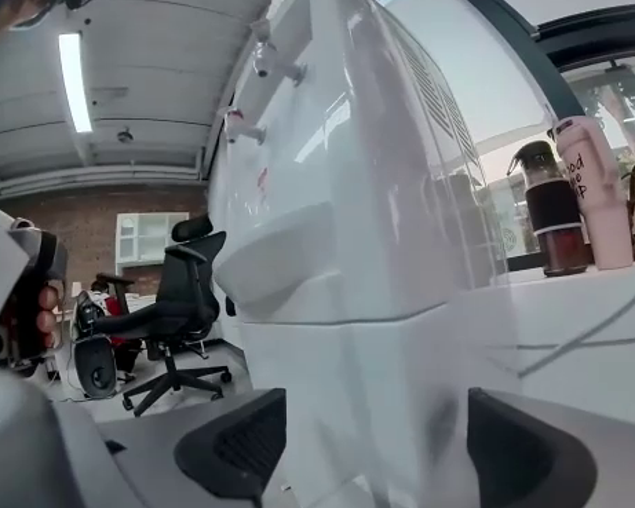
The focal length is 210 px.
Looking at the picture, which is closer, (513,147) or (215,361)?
(513,147)

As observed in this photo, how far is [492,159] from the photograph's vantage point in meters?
0.498

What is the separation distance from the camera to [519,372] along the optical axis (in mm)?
175

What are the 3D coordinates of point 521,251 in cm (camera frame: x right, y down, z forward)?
(71.8, -4.1, 53.1)

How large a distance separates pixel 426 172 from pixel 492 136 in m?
0.662

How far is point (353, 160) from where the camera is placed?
8.8cm

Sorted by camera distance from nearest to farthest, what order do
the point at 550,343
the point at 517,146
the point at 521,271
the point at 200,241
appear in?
1. the point at 550,343
2. the point at 521,271
3. the point at 517,146
4. the point at 200,241

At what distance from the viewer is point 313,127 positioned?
0.148m

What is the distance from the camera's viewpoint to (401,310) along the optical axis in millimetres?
69

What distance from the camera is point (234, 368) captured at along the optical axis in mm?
1389

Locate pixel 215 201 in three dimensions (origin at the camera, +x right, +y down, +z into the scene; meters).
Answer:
(-1.239, -0.644, 2.550)

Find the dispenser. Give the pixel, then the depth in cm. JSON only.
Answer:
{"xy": [336, 215], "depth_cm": 9.4}

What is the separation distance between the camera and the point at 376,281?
0.249 feet

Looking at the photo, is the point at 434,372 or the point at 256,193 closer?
the point at 434,372

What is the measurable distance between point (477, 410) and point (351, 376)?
0.184 feet

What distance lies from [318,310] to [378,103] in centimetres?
11.2

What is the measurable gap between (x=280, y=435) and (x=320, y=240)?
0.086 m

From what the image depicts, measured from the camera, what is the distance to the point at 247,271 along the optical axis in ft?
0.453
